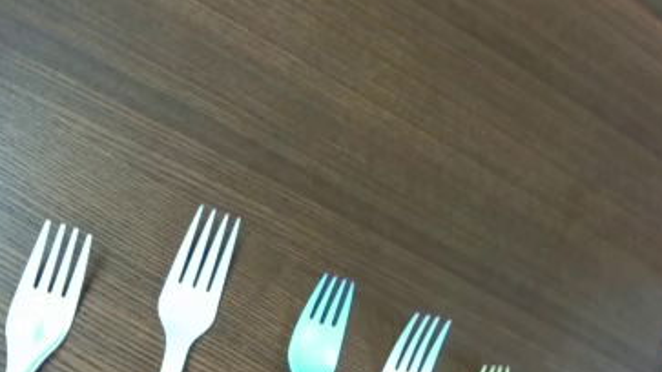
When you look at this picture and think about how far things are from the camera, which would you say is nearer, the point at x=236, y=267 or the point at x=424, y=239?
The point at x=236, y=267
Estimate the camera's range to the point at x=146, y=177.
27.9 cm
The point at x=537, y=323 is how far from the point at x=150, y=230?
21.9 cm
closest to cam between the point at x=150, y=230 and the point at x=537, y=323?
The point at x=150, y=230
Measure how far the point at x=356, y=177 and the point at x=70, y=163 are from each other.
14.7 cm
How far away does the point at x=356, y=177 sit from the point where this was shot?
32.3 cm
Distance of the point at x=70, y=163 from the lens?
26.6 cm
